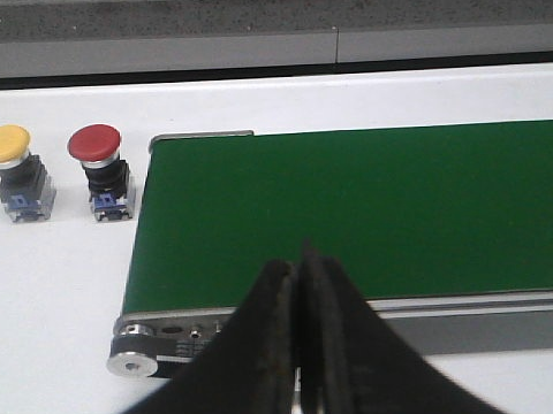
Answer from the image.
What distance separates point (394, 280) from the camera?
Options: 0.341 m | 0.186 m | 1.144 m | 0.625 m
=> 0.341 m
From this vantage point, how far off is point (167, 7)?
Options: 0.241 m | 0.526 m
=> 0.526 m
Estimate, in the real 3D scene, the distance from point (368, 185) to point (394, 280).
Options: 0.078 m | 0.049 m
=> 0.078 m
Find the distance between point (297, 245) and the camera.
Options: 0.169 m | 0.362 m
=> 0.362 m
Quick one: depth of point (93, 215)?
Options: 1.170 m | 0.474 m | 1.838 m | 0.745 m
=> 0.474 m
